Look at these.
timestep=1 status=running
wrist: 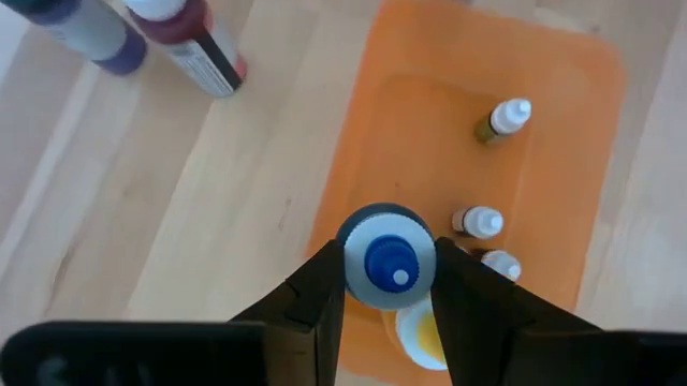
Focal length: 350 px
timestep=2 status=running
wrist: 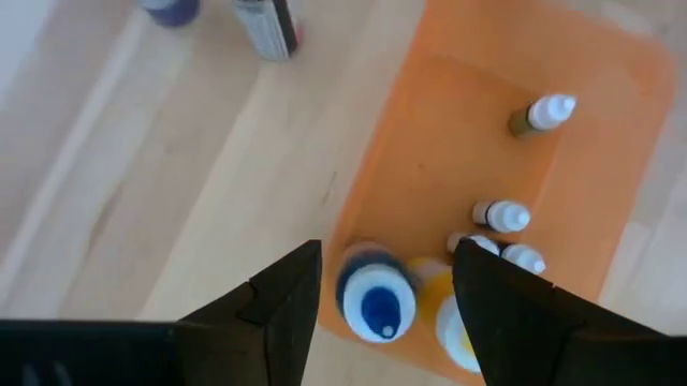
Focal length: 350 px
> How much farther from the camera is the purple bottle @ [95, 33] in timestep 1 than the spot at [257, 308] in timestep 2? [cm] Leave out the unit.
13
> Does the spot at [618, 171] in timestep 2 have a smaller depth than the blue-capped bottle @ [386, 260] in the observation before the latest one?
No.
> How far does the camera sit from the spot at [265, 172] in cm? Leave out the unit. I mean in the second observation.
22
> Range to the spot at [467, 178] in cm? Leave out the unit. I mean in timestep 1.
23
